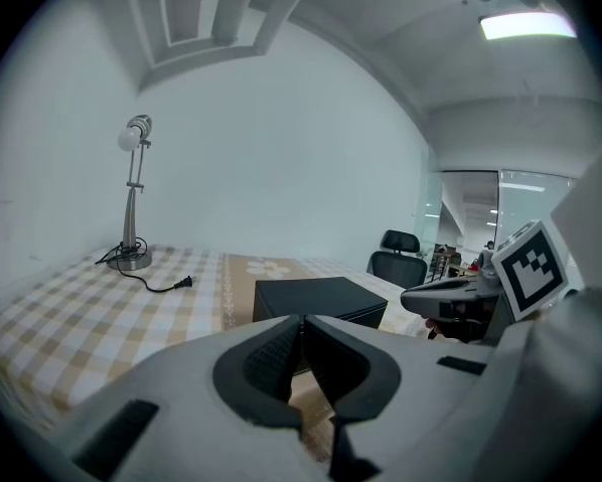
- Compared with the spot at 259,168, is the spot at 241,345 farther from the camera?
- no
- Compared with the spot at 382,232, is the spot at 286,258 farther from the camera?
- no
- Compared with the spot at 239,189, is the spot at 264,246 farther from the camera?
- yes
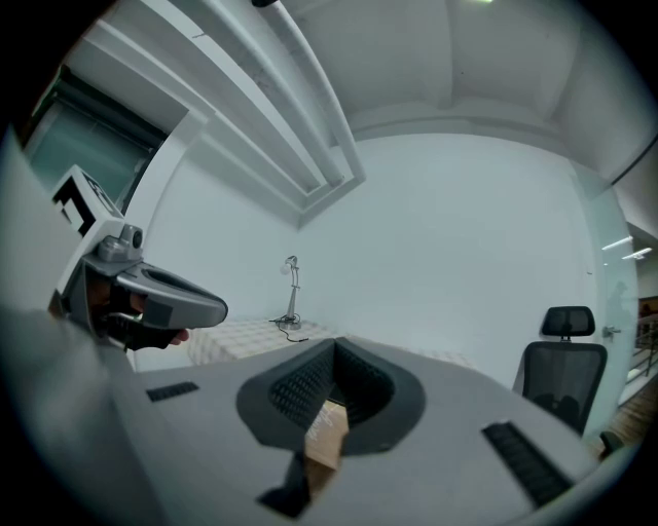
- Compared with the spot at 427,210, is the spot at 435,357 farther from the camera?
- no
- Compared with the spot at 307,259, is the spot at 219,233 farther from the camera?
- no
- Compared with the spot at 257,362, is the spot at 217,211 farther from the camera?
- yes
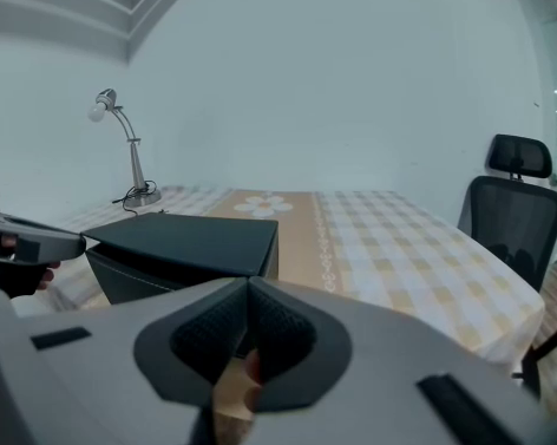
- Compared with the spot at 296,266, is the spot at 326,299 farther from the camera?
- no
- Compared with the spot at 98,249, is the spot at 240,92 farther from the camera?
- yes
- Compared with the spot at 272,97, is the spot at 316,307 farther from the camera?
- no
